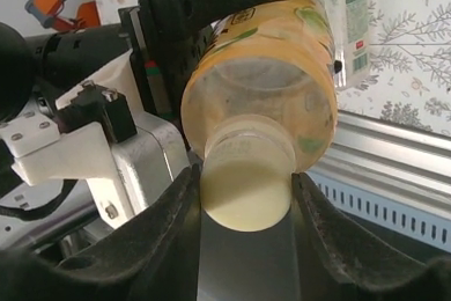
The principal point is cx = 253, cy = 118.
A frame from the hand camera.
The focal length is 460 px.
Input: Find the displacement vector from the gripper fingertips to the amber bottle, in millimeters, with components along the camera axes, x right, y up, z forward.
Output: (8, 37, 19)
